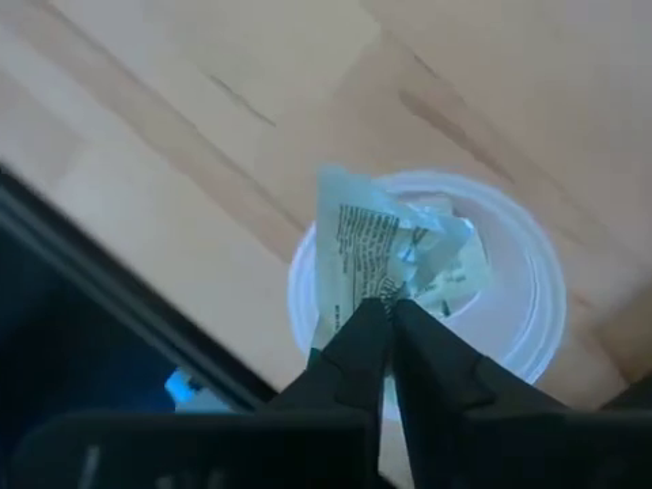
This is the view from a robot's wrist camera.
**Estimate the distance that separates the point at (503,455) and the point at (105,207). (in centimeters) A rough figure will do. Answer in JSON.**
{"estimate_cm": 26}

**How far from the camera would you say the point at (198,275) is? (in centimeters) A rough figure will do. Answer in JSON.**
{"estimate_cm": 25}

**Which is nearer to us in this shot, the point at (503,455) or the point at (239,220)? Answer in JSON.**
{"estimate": "point at (503,455)"}

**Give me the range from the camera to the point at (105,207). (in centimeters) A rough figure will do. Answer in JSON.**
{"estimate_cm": 25}

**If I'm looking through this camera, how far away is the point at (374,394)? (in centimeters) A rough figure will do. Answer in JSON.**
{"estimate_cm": 6}

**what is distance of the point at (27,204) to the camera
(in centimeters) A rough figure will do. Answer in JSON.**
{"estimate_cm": 25}

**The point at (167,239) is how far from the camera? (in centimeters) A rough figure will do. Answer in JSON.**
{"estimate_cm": 25}

